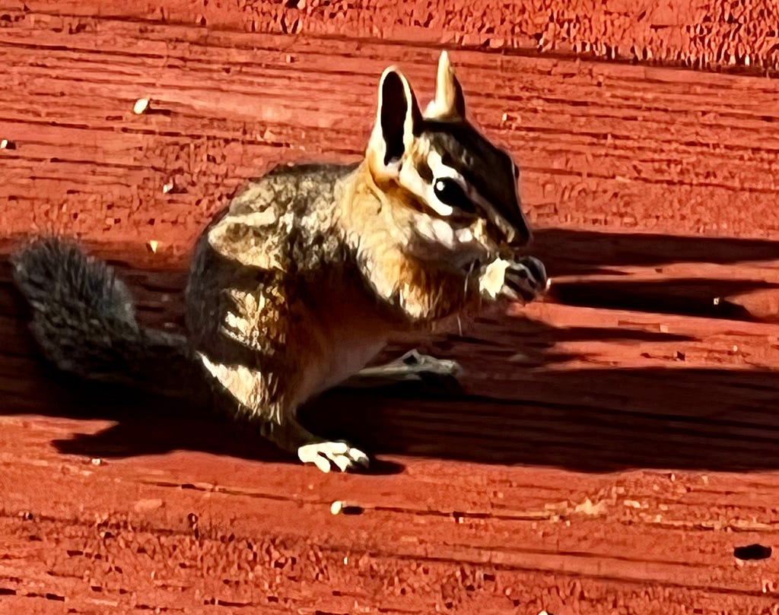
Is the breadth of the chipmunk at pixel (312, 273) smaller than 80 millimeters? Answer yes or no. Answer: yes
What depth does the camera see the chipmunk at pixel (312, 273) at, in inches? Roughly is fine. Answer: around 14 inches
